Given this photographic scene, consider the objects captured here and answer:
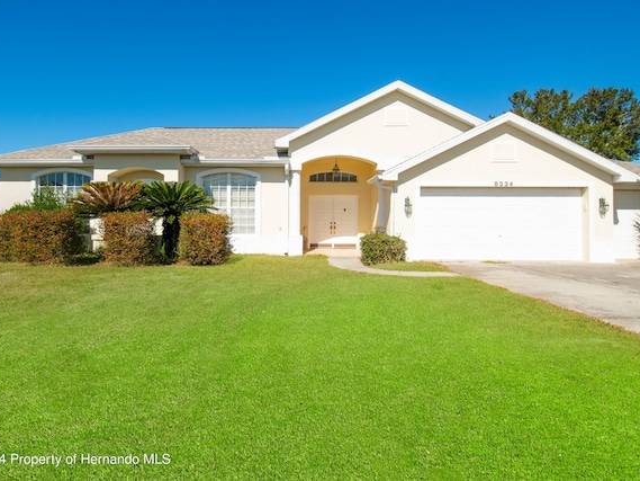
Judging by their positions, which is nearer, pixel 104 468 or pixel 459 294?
pixel 104 468

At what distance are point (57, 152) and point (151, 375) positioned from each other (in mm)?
17360

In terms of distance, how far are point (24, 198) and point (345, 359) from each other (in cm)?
1815

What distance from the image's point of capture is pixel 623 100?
39993mm

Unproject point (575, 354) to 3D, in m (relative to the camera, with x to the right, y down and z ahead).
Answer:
(2.96, 1.32, 4.50)

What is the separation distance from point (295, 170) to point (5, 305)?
1102cm

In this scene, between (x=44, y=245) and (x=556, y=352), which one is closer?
(x=556, y=352)

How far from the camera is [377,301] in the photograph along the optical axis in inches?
285

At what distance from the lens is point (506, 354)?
4.51 metres

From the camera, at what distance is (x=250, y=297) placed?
7702 millimetres

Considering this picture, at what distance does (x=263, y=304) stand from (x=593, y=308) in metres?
5.82

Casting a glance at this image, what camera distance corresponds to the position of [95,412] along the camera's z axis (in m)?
3.25

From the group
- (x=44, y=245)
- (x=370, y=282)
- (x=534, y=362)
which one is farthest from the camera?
(x=44, y=245)

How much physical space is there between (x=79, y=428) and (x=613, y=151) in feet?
157

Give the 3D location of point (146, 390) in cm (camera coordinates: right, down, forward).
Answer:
(-161, 139, 366)

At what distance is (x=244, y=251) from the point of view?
1664 centimetres

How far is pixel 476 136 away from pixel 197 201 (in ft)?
33.2

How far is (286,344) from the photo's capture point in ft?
16.1

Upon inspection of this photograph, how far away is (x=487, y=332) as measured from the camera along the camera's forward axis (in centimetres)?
532

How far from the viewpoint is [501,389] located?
11.9 feet

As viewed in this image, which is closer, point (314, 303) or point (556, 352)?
point (556, 352)

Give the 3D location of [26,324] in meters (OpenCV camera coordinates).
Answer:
(-4.29, 1.23, 5.80)

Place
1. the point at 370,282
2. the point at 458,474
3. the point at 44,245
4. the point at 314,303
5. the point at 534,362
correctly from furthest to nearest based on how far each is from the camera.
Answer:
the point at 44,245, the point at 370,282, the point at 314,303, the point at 534,362, the point at 458,474
